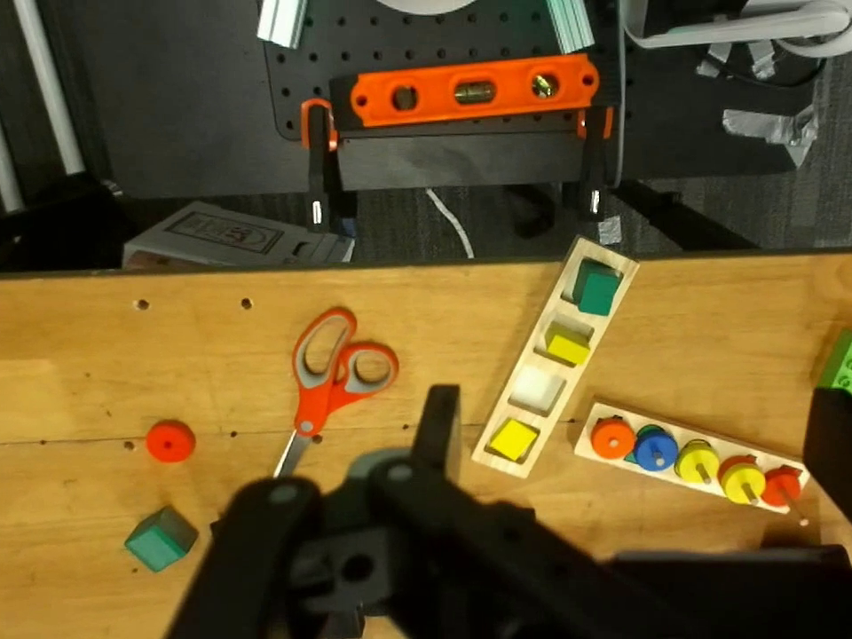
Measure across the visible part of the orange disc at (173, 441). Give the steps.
Real size ≈ 4.1 cm
Endpoints: (145, 441), (195, 441)
Size in the image = 195 - 145 = 50 px
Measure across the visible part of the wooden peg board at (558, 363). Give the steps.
Real size ≈ 5.5 cm
Endpoints: (524, 346), (581, 374)
Size in the image = √((581 - 524)² + (374 - 346)²) = 64 px
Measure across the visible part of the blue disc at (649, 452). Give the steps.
Real size ≈ 3.6 cm
Endpoints: (635, 456), (676, 445)
Size in the image = √((676 - 635)² + (456 - 445)²) = 42 px
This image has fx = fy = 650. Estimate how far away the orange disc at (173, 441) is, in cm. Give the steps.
Depth = focal length · real size / size in the image = 650 · 4.1 / 50 = 53.3 cm
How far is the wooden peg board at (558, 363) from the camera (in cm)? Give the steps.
Depth = focal length · real size / size in the image = 650 · 5.5 / 64 = 55.9 cm
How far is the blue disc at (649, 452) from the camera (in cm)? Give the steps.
Depth = focal length · real size / size in the image = 650 · 3.6 / 42 = 55.7 cm
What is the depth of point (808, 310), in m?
0.541
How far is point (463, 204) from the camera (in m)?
1.216
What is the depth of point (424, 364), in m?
0.548
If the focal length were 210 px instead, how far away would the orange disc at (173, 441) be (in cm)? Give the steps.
Depth = focal length · real size / size in the image = 210 · 4.1 / 50 = 17.2 cm
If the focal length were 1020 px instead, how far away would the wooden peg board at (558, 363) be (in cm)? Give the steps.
Depth = focal length · real size / size in the image = 1020 · 5.5 / 64 = 87.7 cm
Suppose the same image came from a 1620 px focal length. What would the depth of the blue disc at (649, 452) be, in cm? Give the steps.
Depth = focal length · real size / size in the image = 1620 · 3.6 / 42 = 138.9 cm
